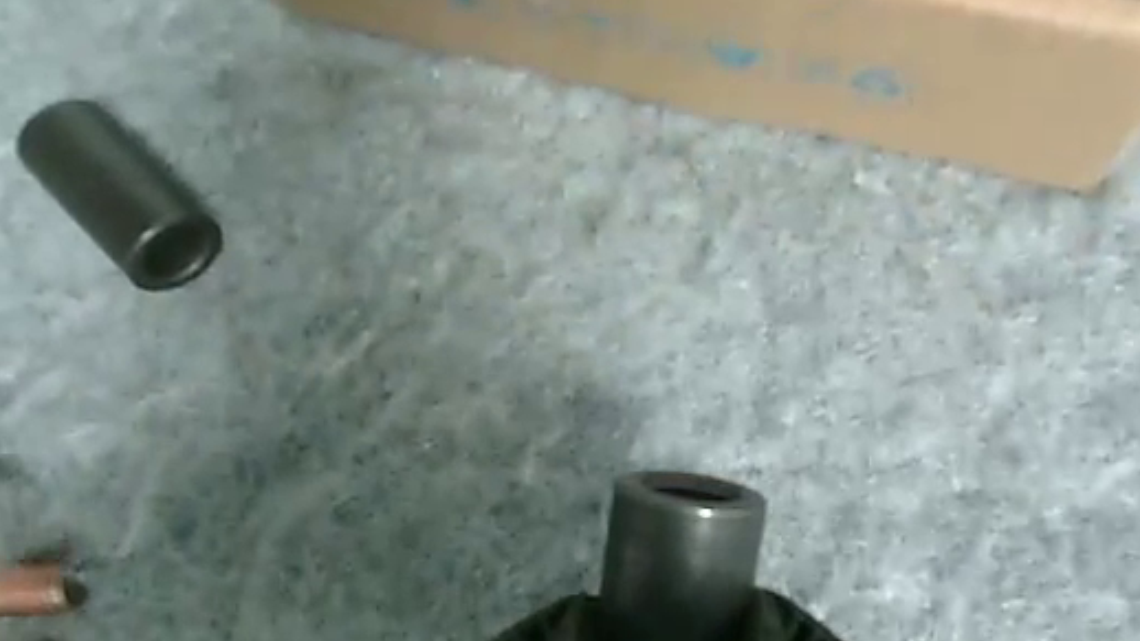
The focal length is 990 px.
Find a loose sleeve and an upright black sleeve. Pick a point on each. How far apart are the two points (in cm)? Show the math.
Loose sleeve: pixel (122, 194), depth ≈ 17.5 cm
Upright black sleeve: pixel (683, 536), depth ≈ 11.5 cm
Gap across the image ≈ 11.4 cm
Depth gap = 17.5 - 11.5 = 6.0 cm
Distance = √(gap across the image² + depth gap²) = √(11.4² + 6.0²) = 12.9 cm
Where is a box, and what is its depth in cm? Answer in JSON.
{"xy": [716, 20], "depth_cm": 14.6}
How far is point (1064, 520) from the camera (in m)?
0.163
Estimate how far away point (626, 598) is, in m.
0.119
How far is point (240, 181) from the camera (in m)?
0.188
